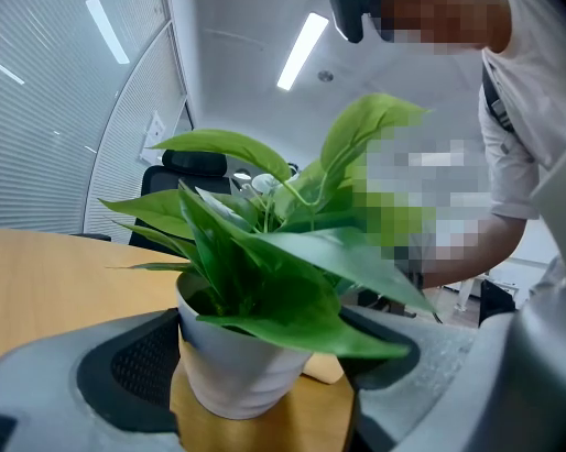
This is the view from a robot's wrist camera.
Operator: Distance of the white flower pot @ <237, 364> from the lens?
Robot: It's about 7.3 cm away.
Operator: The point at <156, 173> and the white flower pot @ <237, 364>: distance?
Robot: It's about 99.6 cm.
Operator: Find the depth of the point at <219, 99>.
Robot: 272.2 cm or so.
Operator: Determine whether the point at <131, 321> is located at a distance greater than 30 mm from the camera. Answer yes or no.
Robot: yes
